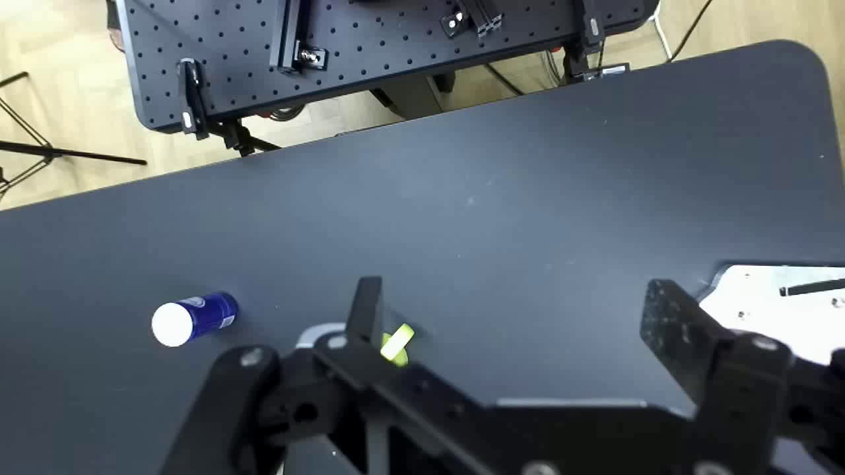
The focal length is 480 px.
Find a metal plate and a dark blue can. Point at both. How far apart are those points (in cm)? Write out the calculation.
Metal plate: at (383, 38), depth ≈ 60.7 cm
Dark blue can: at (186, 318), depth ≈ 58.1 cm
Difference across the image ≈ 41.9 cm
Depth difference = 60.7 - 58.1 = 2.6 cm
Straight-line distance = √(difference across the image² + depth difference²) = √(41.9² + 2.6²) = 42.0 cm
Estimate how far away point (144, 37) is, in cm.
65.2
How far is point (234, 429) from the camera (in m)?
0.086
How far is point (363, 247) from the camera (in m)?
0.654
